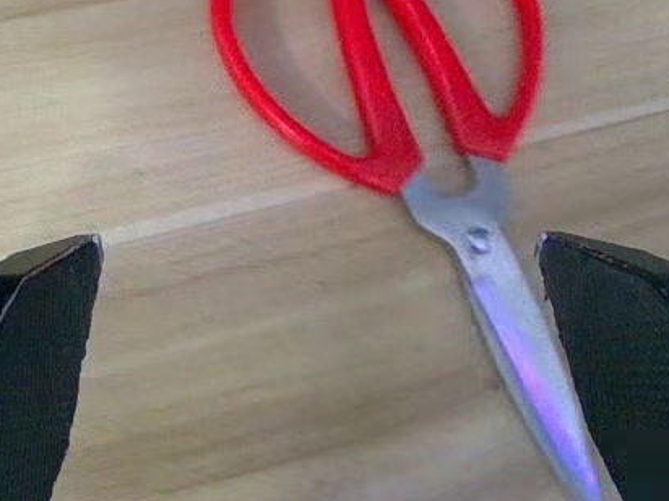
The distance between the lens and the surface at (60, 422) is 3 inches.
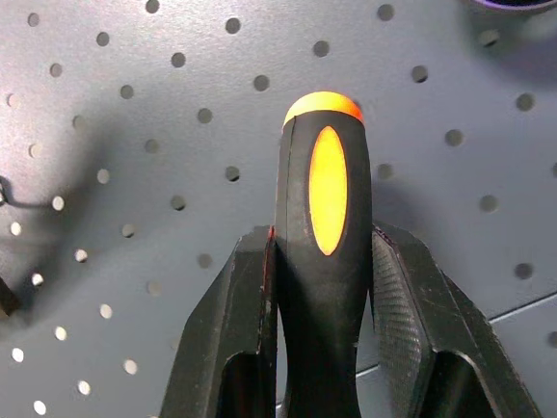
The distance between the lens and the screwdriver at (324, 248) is 3 inches.
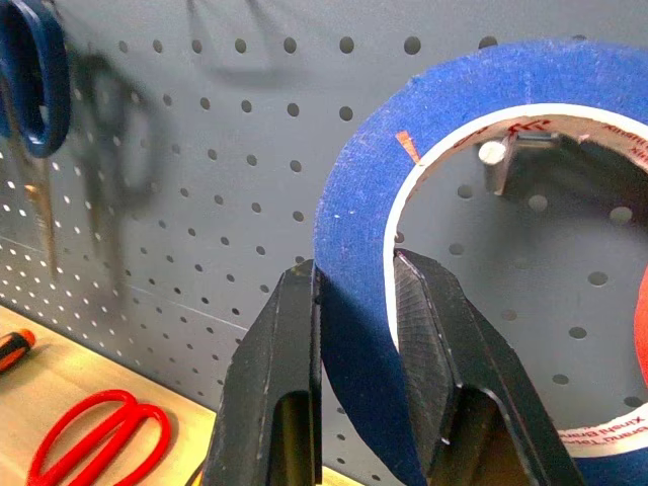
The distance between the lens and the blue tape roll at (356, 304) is 4 inches.
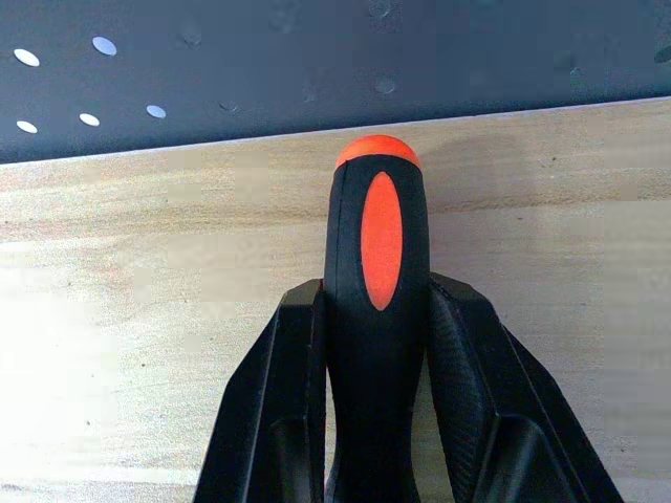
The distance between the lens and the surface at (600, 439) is 4 inches.
